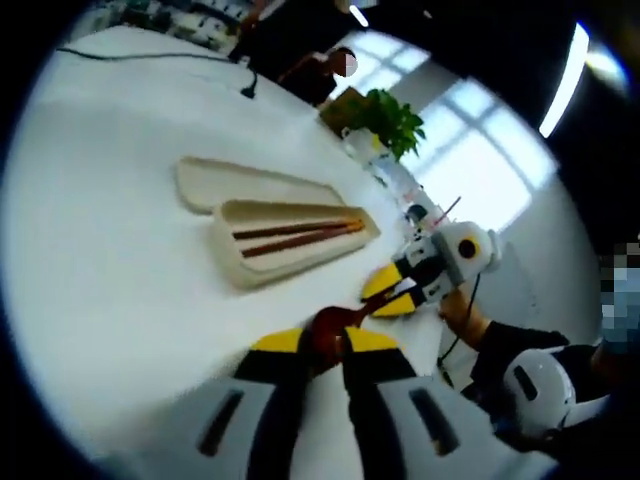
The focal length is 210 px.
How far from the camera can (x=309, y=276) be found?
17.0cm

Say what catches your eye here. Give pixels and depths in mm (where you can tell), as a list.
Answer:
- potted plant [385,118]: 806 mm
- cream cutlery case [250,262]

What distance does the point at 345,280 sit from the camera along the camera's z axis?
0.205m

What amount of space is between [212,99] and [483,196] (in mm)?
2595

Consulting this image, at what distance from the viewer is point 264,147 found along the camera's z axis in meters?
0.262

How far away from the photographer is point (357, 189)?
0.492m

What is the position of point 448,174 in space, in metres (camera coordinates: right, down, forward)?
(1.459, -0.754, 2.114)

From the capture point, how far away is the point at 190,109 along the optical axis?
7.12 inches

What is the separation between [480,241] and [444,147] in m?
2.558

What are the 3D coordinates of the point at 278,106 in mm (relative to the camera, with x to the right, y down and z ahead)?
(-133, -367, 495)

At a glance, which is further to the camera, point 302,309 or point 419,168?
point 419,168

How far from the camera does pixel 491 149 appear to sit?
176.9 centimetres

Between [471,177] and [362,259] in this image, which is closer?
[362,259]

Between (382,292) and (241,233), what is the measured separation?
0.477 feet

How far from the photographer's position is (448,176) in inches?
83.40

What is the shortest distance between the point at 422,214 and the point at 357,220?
0.518m

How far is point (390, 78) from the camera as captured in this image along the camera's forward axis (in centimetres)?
239.3

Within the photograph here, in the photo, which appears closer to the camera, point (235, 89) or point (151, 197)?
point (151, 197)
